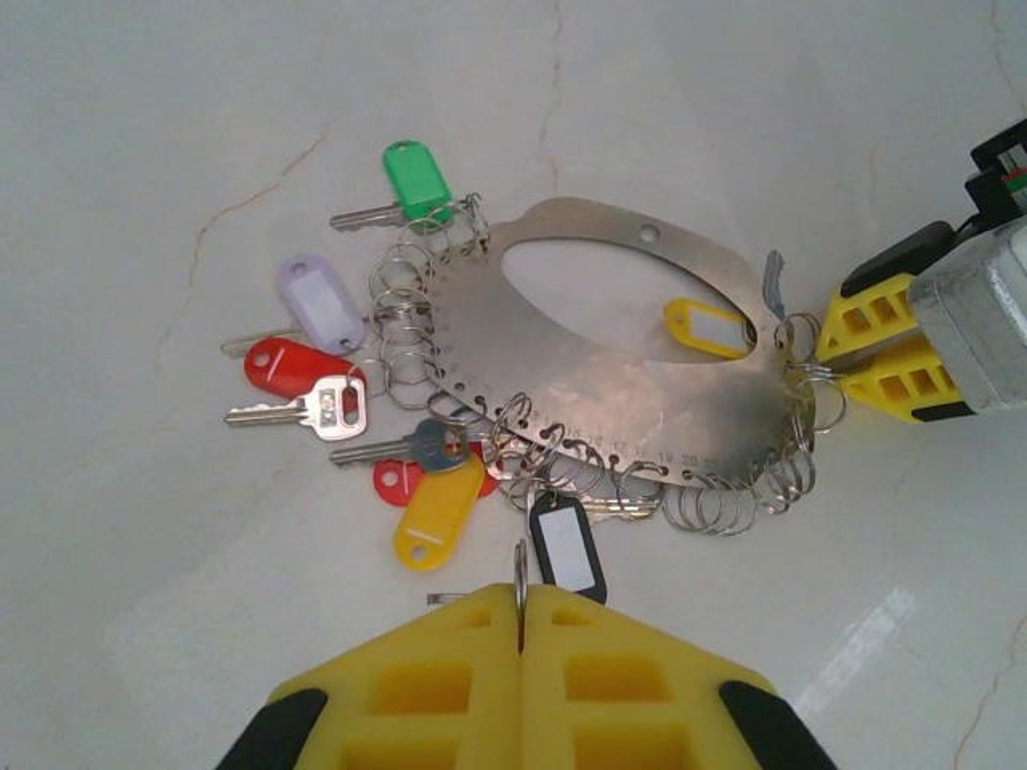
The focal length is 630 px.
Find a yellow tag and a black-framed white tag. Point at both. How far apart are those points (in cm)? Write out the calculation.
Yellow tag: at (443, 498), depth ~ 23.2 cm
Black-framed white tag: at (557, 520), depth ~ 23.8 cm
Gap in the image plane ~ 4.3 cm
Depth gap = 23.8 - 23.2 = 0.6 cm
Total distance = sqrt(gap in the image plane**2 + depth gap**2) = sqrt(4.3**2 + 0.6**2) = 4.3 cm
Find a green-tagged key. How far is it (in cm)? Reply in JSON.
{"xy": [411, 169], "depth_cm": 27.9}
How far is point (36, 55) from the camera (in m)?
0.286
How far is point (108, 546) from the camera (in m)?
0.221
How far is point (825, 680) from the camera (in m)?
0.231
